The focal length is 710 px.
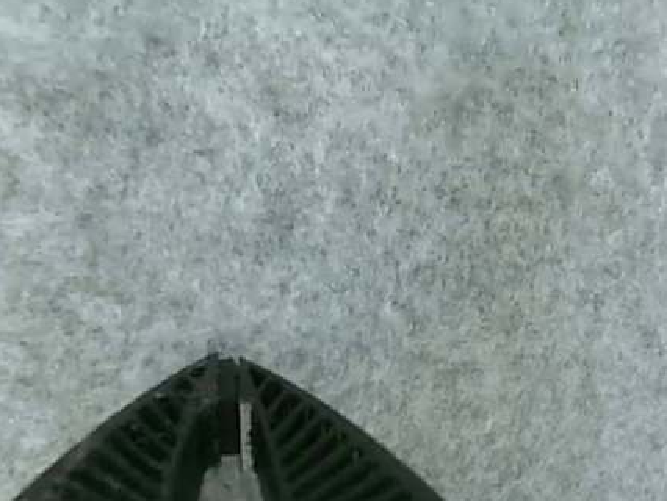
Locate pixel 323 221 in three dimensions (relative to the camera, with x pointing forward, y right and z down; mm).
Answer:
(144, -2, -6)

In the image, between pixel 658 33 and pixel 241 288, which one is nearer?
pixel 241 288

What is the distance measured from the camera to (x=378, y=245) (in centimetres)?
14.8

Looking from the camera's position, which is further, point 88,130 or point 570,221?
point 570,221

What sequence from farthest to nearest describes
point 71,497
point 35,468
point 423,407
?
point 423,407, point 35,468, point 71,497

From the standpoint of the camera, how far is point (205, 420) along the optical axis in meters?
0.11

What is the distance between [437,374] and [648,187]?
6.9cm

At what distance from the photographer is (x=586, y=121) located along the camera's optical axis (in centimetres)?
16.7

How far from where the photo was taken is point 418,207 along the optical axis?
0.15 metres

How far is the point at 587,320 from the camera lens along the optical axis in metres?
0.17

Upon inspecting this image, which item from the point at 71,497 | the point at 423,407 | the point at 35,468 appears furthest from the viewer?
the point at 423,407

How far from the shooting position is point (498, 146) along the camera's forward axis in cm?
15.8

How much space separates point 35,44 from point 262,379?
7.2 cm

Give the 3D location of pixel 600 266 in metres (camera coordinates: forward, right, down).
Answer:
(0.167, 0.061, 0.004)

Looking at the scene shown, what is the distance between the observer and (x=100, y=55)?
130 millimetres

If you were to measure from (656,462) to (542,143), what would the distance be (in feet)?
0.27

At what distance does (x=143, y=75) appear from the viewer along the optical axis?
0.434 ft

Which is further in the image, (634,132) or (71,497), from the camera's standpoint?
(634,132)

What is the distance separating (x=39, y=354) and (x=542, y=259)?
107 mm

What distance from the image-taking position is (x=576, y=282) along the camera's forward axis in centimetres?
16.5

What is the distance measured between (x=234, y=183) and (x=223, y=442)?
0.161ft

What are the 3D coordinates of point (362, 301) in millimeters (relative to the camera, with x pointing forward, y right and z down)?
(147, 6, 11)

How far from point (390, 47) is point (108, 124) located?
0.06 metres
